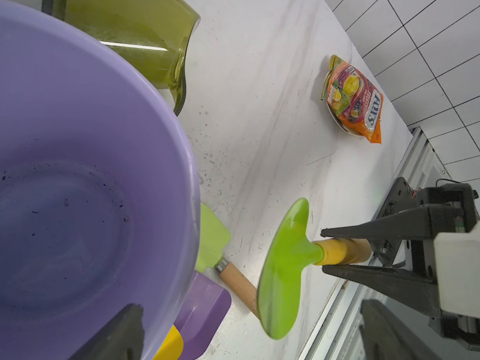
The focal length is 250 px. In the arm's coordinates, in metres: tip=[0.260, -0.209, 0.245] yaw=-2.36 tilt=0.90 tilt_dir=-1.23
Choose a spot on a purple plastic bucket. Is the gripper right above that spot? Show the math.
Purple plastic bucket: at (40, 194)
Where the gripper would land: (152, 277)
Offset right in the image ≈ -0.118 m
Offset up in the image ≈ 0.076 m
Image right, in the arm's axes = (cos(yaw), sin(yaw)) = (cos(-2.36), sin(-2.36)) = (-0.710, -0.704)
Image up, in the arm's axes = (-sin(yaw), cos(yaw)) = (0.704, -0.710)
Move = offset right × image right + offset up × image up = -0.118 × (-0.710, -0.704) + 0.076 × (0.704, -0.710) = (0.137, 0.029) m
New position = tip + move = (0.260, -0.209) + (0.137, 0.029) = (0.397, -0.180) m
Distance to move = √(0.137² + 0.029²) = 0.140 m
Lined up (within 0.02 m)? 0.140 ≥ 0.02, so no
